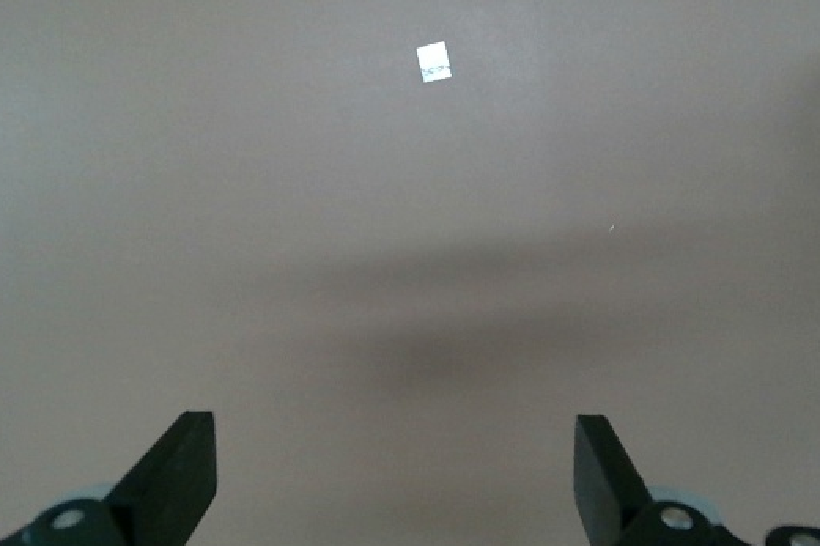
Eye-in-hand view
[INFO] end effector to the small white tag at x=433, y=55 axial (metres): 0.366
[INFO] Image vertical correction to aim the fingers at the small white tag at x=433, y=55: up
[INFO] the small white tag at x=433, y=55 offset from gripper (L/R) (metres; positive means right): 0.007
